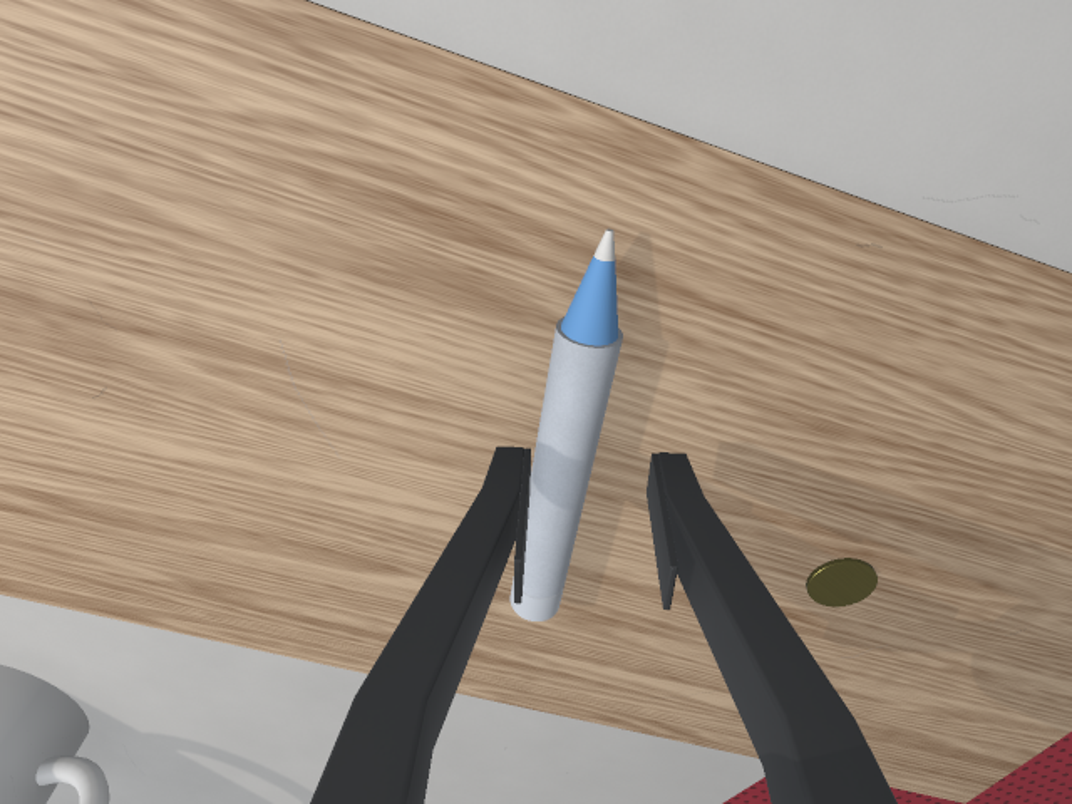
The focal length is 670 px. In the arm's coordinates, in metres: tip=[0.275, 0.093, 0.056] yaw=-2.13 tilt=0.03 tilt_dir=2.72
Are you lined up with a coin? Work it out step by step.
Coin: at (841, 582)
Spot straight below the gripper: (588, 456)
Offset right in the image ≈ 0.089 m
Offset up in the image ≈ -0.061 m
Image right, in the arm's axes = (cos(yaw), sin(yaw)) = (cos(-2.13), sin(-2.13)) = (-0.531, -0.848)
Image up, in the arm's axes = (-sin(yaw), cos(yaw)) = (0.848, -0.531)
Move = offset right · image right + offset up · image up = 0.089 · (-0.531, -0.848) + (-0.061) · (0.848, -0.531) = (-0.099, -0.043) m
Target = tip + move = (0.275, 0.093) + (-0.099, -0.043) = (0.176, 0.050) m
Length of the move = √((-0.099)² + (-0.043)²) = 0.108 m
Lined up (within 0.02 m)? 0.108 ≥ 0.02, so no
